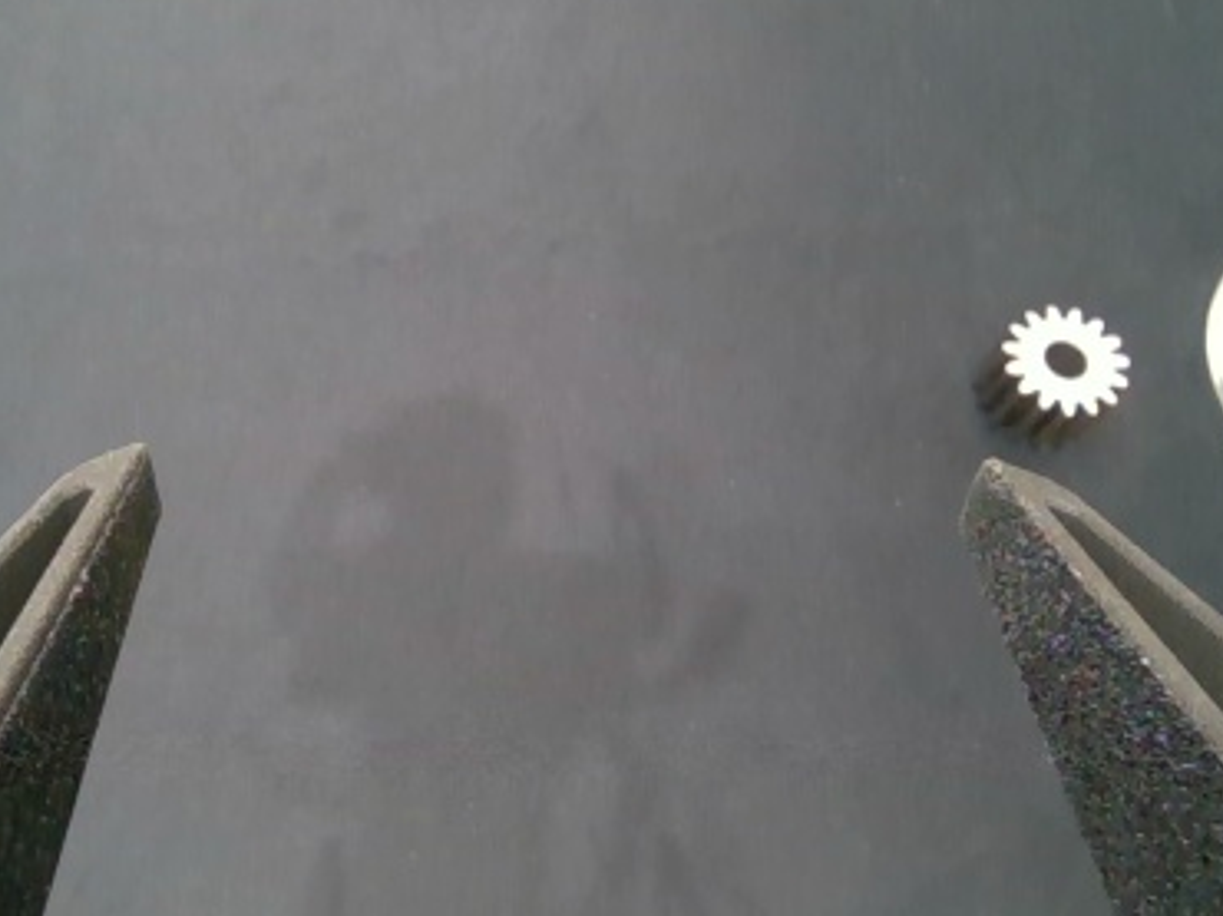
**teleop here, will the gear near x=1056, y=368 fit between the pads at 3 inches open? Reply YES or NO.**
YES

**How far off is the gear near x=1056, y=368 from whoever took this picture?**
14.7 inches

